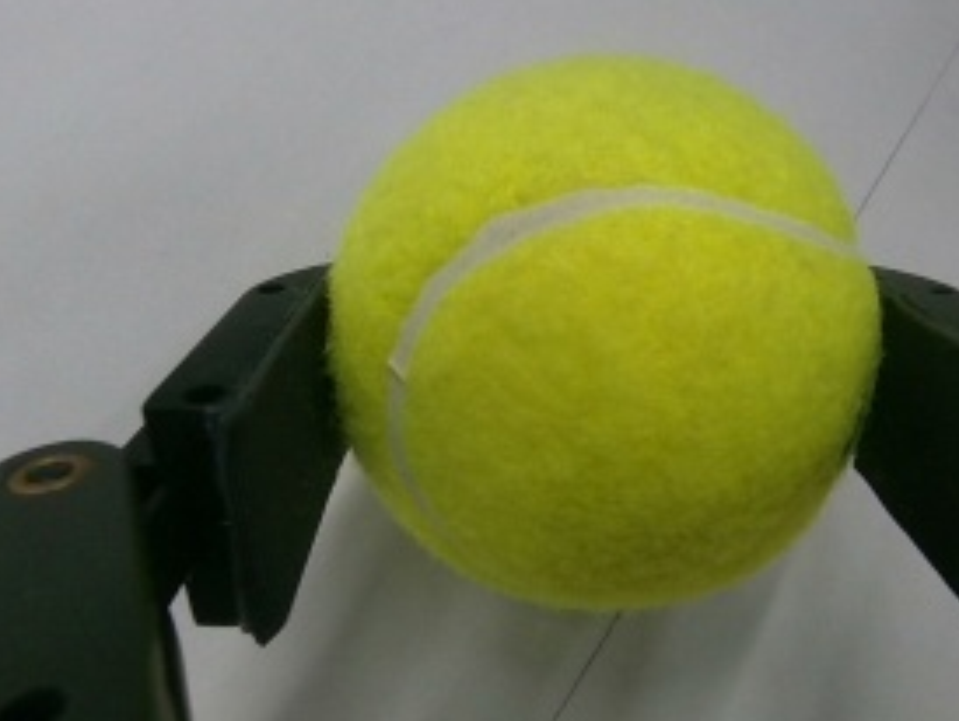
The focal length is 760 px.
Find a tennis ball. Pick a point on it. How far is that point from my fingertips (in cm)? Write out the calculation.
Where the fingertips would meet: pixel (579, 352), depth ≈ 10.8 cm
Tennis ball: pixel (603, 334), depth ≈ 7.5 cm
Forward = object depth − fingertip depth = 7.5 − 10.8 = -3.3 cm
Right of the fingertips ≈ 0.1 cm
Down from the fingertips ≈ 0.0 cm
Straight-line distance = √(forward² + right² + down²) = √((-3.3)² + 0.1² + 0.0²) = 3.3 cm
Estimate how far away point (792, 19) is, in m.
0.185
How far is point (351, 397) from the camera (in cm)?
8.9
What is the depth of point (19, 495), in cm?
7.0
